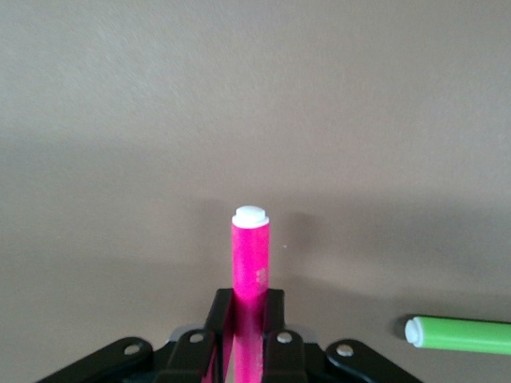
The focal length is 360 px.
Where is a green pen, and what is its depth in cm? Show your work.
Pixel: (489, 337)
Endpoints: (487, 353), (490, 321)
Apparent size = √((490 − 487)² + (353 − 321)²) = 32 px
Actual size ≈ 1.6 cm
Depth = focal length × actual size ÷ apparent size = 360 × 1.6 ÷ 32 = 18.0 cm
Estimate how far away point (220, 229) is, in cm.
19.6
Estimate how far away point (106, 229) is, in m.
0.199
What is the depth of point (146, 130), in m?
0.192
